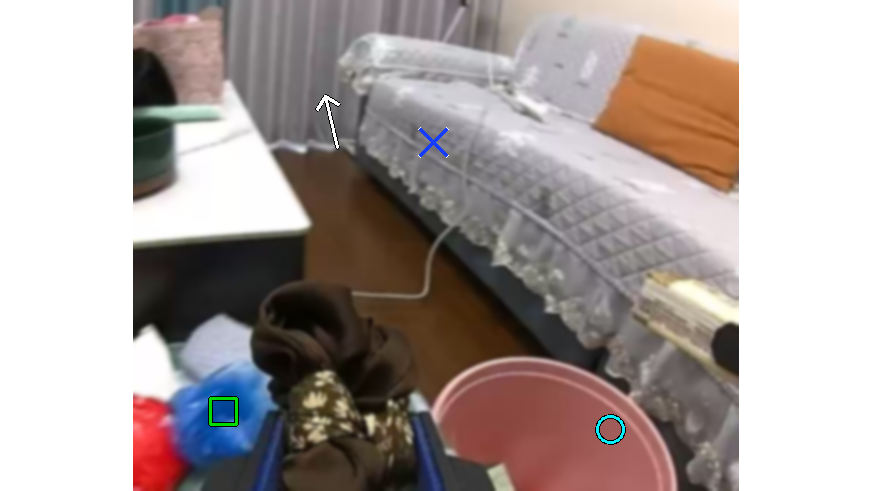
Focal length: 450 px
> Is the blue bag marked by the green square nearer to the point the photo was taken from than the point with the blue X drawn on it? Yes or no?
Yes
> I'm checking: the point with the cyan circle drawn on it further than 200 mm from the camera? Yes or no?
Yes
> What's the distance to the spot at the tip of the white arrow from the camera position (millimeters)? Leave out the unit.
2078
